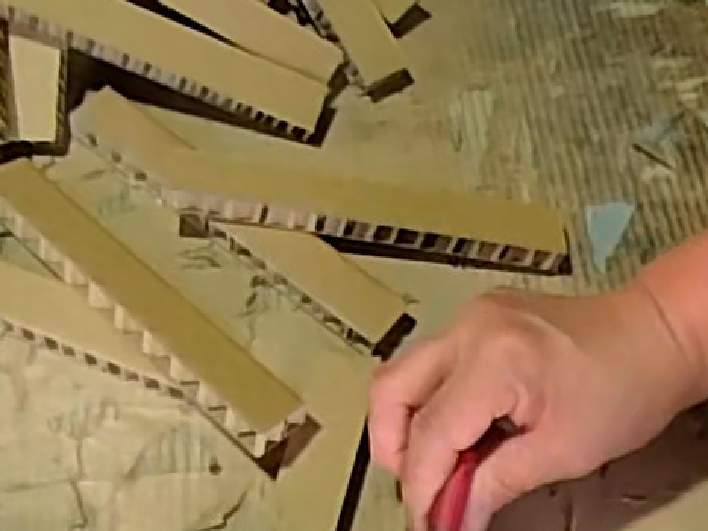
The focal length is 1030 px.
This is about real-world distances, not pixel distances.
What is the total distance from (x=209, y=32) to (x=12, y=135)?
0.373 ft

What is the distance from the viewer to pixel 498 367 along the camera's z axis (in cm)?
38.9

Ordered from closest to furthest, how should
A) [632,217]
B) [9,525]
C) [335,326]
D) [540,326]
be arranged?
[540,326] → [9,525] → [335,326] → [632,217]

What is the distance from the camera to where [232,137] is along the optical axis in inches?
21.12

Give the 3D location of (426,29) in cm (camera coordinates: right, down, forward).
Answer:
(4.2, -13.6, 59.0)

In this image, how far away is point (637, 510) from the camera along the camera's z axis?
0.469m

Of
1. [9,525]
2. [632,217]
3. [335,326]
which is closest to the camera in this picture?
[9,525]

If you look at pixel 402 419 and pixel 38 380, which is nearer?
pixel 402 419

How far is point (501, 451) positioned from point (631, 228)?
0.185 metres

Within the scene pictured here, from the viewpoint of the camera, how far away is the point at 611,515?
0.467 metres

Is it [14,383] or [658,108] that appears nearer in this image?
[14,383]

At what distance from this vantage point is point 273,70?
0.539 metres

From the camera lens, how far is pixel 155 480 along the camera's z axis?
1.489 feet

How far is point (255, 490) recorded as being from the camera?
1.490ft

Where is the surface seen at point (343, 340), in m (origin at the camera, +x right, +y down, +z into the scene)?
(-0.005, 0.035, 0.487)

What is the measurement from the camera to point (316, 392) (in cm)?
46.6

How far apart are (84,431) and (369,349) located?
0.135 m

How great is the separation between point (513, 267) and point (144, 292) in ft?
0.600

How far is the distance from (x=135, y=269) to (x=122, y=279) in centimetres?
1.0

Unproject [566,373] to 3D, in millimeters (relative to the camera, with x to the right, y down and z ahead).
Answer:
(80, 41, 390)

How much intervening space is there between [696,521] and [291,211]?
23.2 cm

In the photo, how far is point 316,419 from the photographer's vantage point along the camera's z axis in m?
0.457

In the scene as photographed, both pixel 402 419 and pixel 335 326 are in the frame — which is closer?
pixel 402 419
